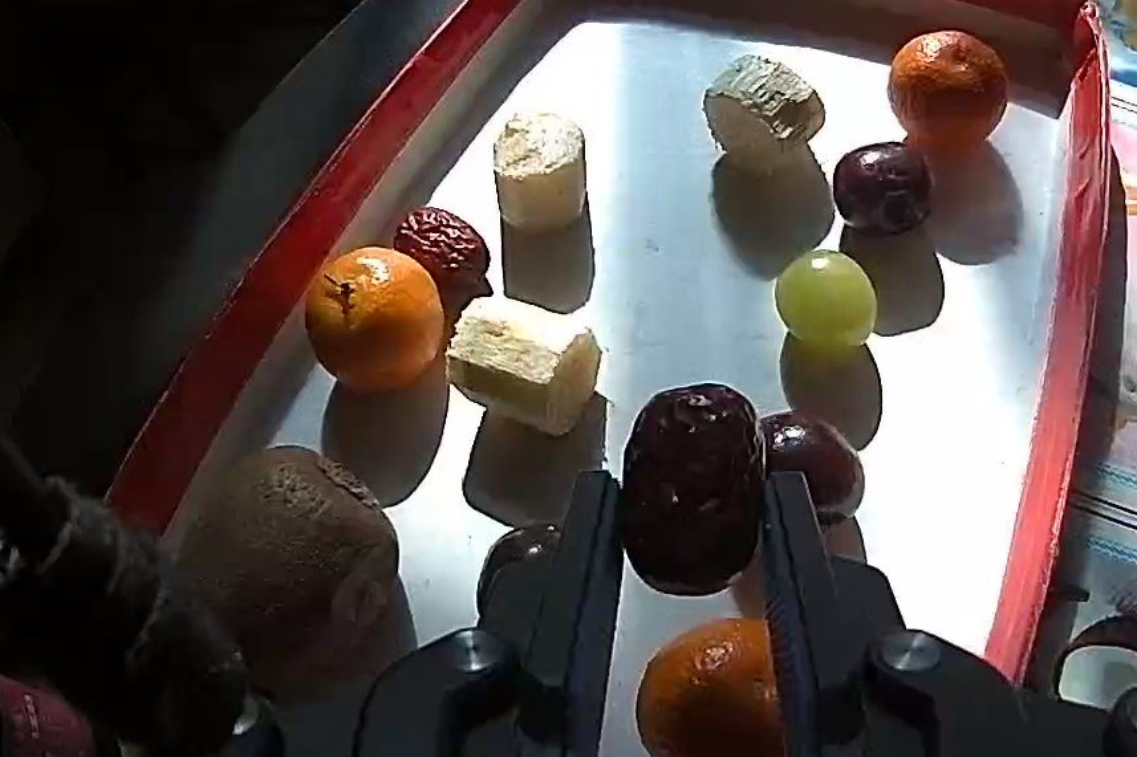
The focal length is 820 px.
<question>When the kiwi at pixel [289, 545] is pulled away from the green grape at pixel [820, 293], which side of the kiwi goes last, right or left?
Options: right | left</question>
<answer>right</answer>
<question>If you cut out the kiwi and the green grape at pixel [820, 293] and pasted them in a row reversing their left-to-right order, which would be leftmost, the green grape at pixel [820, 293] or the kiwi?
Options: the kiwi | the green grape</question>
<answer>the green grape</answer>
<question>If someone blew on the orange at pixel [370, 312] from the side facing away from the middle of the photo, which way would it drift in the image, left or right?
Options: right | left</question>
<answer>right</answer>
